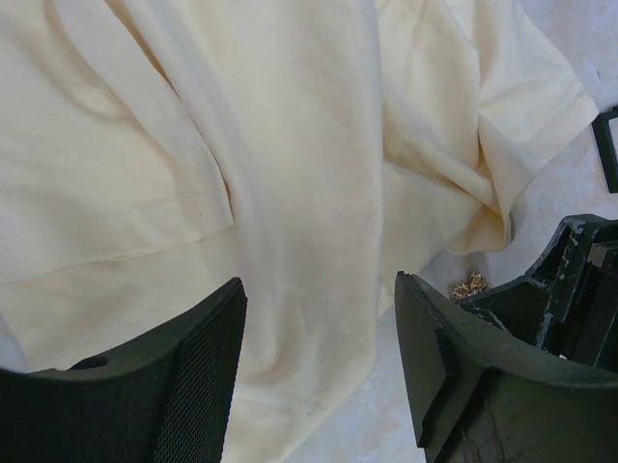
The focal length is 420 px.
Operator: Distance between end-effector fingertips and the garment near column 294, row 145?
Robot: About 0.107 m
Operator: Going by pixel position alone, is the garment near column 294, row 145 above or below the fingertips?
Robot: Above
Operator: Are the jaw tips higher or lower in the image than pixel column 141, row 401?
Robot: Higher
